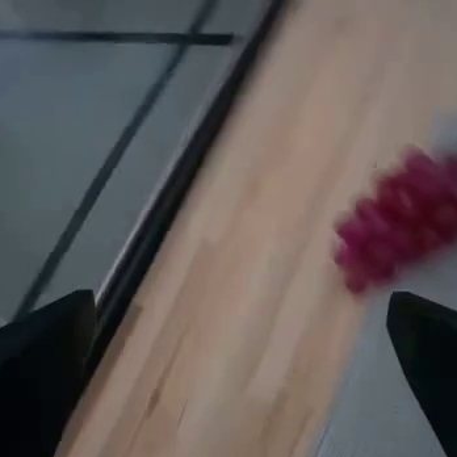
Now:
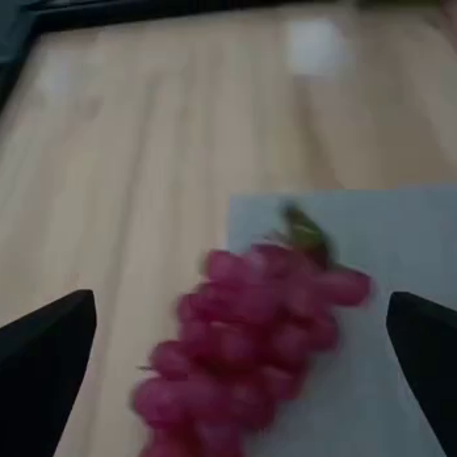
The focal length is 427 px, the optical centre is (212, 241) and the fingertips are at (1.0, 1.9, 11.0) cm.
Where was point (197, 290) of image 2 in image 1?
[394, 174]
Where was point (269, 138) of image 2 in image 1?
out of view
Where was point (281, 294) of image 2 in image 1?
[450, 185]
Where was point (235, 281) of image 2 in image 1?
[421, 171]
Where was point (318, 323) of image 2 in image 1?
out of view
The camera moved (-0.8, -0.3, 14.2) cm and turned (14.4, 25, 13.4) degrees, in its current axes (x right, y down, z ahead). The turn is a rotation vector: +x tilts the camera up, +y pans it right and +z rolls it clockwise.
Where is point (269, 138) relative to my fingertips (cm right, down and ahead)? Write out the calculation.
In image 1: out of view, so can't triangulate
Depth by eye ≈ 30.9 cm
Right of the camera = (x - centre x) * depth / focal length = (269 - 212) * 30.9 / 427 = 4.1 cm
Down from the camera = (y - centre y) * depth / focal length = (138 - 241) * 30.9 / 427 = -7.5 cm
Offset = (right, down, depth) - fingertips = (4.1, -7.5, 30.9) - (1.0, 1.9, 11.0) = (3.1, -9.4, 19.9) cm
If I closed now, would that point be between the fingertips? no
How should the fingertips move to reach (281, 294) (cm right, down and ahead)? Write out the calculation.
In image 1: (450, 185)
Lens distortion: too large to triangulate
Depth by eye ≈ 18.3 cm
Right of the camera = (x - centre x) * depth / focal length = (281 - 212) * 18.3 / 427 = 3.0 cm
Down from the camera = (y - centre y) * depth / focal length = (294 - 241) * 18.3 / 427 = 2.3 cm
Offset = (right, down, depth) - fingertips = (3.0, 2.3, 18.3) - (1.0, 1.9, 11.0) = (2.0, 0.4, 7.3) cm
If I closed now, would that point be between the fingertips? no
